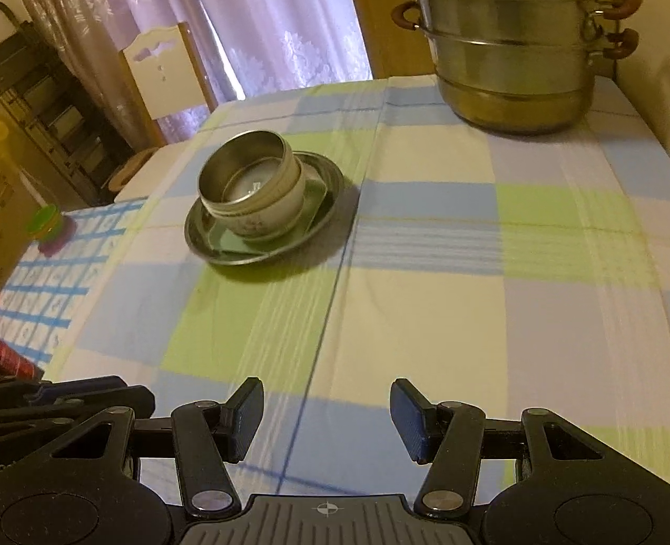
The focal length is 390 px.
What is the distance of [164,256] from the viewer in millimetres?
525

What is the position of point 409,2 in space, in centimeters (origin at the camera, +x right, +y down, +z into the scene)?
(13.0, -46.6, 55.5)

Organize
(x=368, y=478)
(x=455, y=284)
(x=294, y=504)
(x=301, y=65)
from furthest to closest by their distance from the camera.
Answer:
(x=301, y=65), (x=455, y=284), (x=368, y=478), (x=294, y=504)

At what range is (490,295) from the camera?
1.170 ft

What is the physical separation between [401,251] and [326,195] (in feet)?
0.43

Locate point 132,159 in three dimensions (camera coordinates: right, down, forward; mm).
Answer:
(-1219, -696, 2101)

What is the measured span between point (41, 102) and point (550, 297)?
8.109ft

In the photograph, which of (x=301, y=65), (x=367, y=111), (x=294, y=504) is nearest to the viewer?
(x=294, y=504)

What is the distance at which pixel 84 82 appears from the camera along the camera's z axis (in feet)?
5.89

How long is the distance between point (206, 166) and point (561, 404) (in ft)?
1.49

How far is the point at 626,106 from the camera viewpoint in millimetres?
509

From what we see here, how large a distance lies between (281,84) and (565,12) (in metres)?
1.57

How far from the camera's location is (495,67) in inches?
17.08

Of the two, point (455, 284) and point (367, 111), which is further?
point (367, 111)

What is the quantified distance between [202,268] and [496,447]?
458 mm

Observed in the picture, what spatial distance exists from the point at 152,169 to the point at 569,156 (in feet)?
5.03

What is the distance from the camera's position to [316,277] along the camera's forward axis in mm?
430

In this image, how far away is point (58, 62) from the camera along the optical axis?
5.483 ft

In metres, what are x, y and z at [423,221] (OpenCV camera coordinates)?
(0.101, -0.059, 0.444)

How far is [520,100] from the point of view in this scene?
1.479ft

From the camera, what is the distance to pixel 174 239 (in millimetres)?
545

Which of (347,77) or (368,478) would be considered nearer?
(368,478)

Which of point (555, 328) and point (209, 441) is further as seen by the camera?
point (555, 328)
